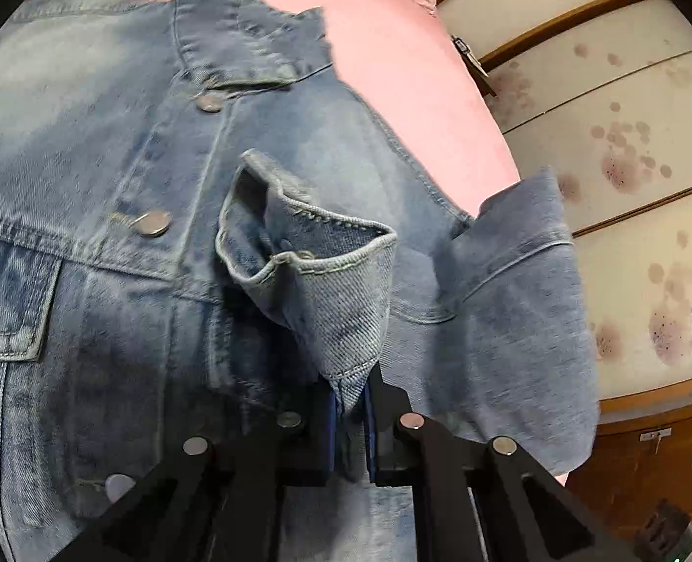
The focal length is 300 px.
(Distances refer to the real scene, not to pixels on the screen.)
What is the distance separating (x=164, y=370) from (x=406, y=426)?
9.5 centimetres

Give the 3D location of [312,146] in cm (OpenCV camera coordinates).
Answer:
(-2.4, -9.4, 19.6)

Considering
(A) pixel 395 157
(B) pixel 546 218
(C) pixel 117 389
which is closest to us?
(C) pixel 117 389

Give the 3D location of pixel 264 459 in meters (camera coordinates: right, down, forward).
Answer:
(-0.020, 0.043, 0.062)

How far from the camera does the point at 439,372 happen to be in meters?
0.183

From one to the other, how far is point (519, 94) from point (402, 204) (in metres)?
1.822

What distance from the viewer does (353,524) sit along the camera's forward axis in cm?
12.5

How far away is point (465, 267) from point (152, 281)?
7.70 inches

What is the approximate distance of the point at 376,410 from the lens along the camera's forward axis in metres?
0.085

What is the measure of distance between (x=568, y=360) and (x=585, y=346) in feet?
0.044

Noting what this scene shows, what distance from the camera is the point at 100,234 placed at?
0.099 metres

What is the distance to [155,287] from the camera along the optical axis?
11.1 cm

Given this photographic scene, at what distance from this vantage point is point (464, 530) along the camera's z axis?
0.039m

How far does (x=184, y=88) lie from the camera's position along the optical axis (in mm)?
142

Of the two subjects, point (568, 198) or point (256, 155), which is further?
point (568, 198)

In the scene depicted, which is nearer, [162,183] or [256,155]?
[162,183]

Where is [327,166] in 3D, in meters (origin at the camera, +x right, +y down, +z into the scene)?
(-0.013, -0.080, 0.201)

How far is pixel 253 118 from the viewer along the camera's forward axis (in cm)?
17.0

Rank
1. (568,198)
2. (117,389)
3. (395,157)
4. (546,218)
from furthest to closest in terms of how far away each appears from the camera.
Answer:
(568,198), (395,157), (546,218), (117,389)

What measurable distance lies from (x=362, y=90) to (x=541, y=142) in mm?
1465

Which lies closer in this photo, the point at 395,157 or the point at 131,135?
the point at 131,135

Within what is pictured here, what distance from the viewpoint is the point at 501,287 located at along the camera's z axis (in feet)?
0.592

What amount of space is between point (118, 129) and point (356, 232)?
14.1 cm
